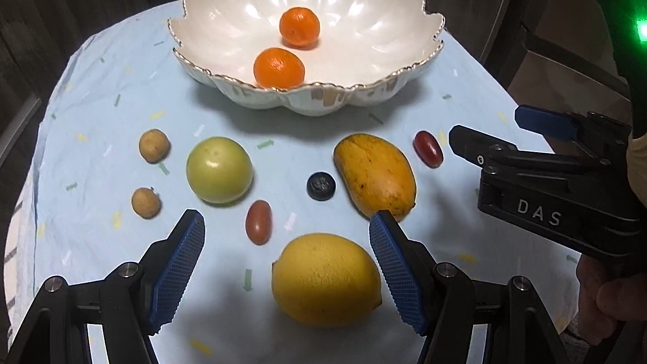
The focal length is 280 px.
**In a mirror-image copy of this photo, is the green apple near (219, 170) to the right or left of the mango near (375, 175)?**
right

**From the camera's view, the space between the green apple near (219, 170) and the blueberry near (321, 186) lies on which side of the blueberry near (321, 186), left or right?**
left

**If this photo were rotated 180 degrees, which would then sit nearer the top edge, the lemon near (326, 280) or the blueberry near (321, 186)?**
the lemon

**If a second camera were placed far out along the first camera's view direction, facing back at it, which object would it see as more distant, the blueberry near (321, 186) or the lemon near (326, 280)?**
the lemon

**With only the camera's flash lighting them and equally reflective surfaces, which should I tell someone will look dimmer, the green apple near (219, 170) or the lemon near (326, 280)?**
the green apple

